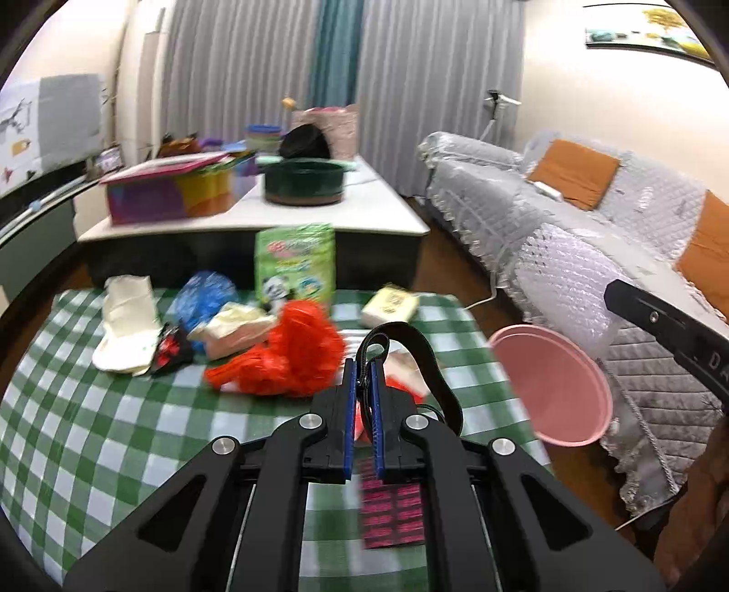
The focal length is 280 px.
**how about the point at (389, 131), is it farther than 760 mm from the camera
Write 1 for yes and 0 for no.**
1

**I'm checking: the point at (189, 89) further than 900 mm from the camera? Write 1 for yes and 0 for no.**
1

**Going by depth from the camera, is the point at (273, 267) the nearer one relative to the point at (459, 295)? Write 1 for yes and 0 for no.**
1

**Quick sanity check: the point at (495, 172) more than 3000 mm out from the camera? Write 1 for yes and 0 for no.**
0

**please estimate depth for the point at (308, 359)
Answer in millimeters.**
230 mm

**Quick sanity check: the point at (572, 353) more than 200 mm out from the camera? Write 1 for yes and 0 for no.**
1

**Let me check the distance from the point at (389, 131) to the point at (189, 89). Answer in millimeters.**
1647 mm

